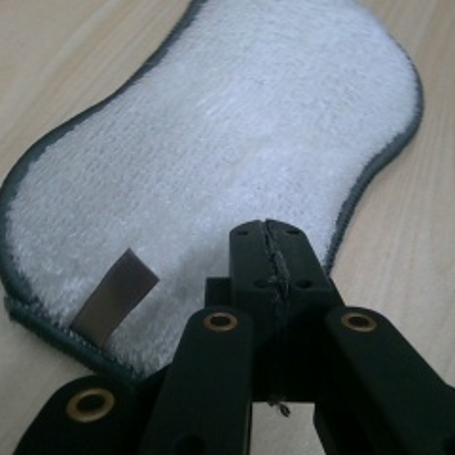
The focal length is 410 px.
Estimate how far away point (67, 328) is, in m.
0.113
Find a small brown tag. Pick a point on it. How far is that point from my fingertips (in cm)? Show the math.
Where the fingertips would meet: pixel (262, 255), depth ≈ 11.4 cm
Small brown tag: pixel (127, 281), depth ≈ 12.2 cm
Ahead = object depth - fingertip depth = 12.2 - 11.4 = 0.8 cm
Right of the fingertips ≈ -3.9 cm
Down from the fingertips ≈ 0.8 cm
Straight-line distance = √(ahead² + right² + down²) = √(0.8² + (-3.9)² + 0.8²) = 4.1 cm
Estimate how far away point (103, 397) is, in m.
0.058
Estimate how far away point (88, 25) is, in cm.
16.1
